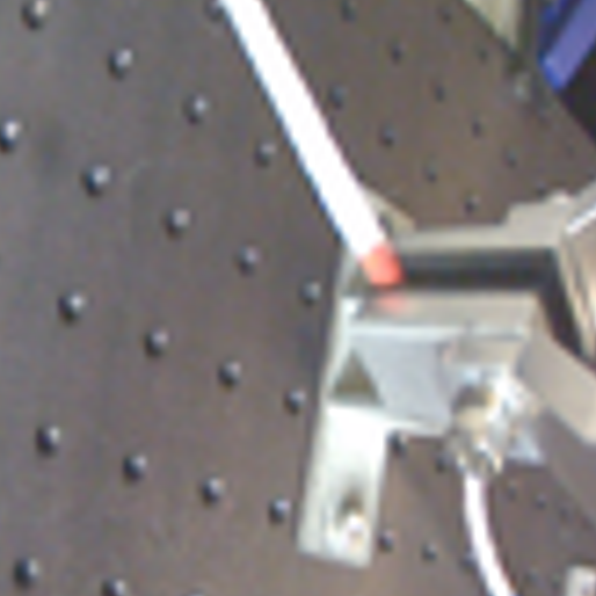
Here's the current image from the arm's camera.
Operator: What's the distance to the surface at <170, 163> from the camera position? (Unit: inches) Roughly is fine.
Robot: 8
Operator: The surface at <410, 163> — depth? (Unit: inches) Roughly is fine.
Robot: 10
Operator: quick q: the surface at <490, 534> farther from cam than the surface at <308, 272>? True or false?
Robot: true
Operator: need distance the surface at <410, 163> to the surface at <90, 432>
(Unit: inches) Roughly is fine.
Robot: 5
Operator: What's the depth of the surface at <90, 432> in this frame? (Unit: inches) Roughly is fine.
Robot: 7
Operator: Find the real distance, not the image one, between the surface at <134, 534> and the surface at <170, 163>. (Unit: inches) Roughly is fine.
Robot: 3
Operator: Estimate the camera's range to the surface at <134, 207>. (Unit: inches) Roughly is fine.
Robot: 7
Operator: Compute the depth of the surface at <134, 534> in camera coordinates. (Unit: inches) Roughly is fine.
Robot: 7
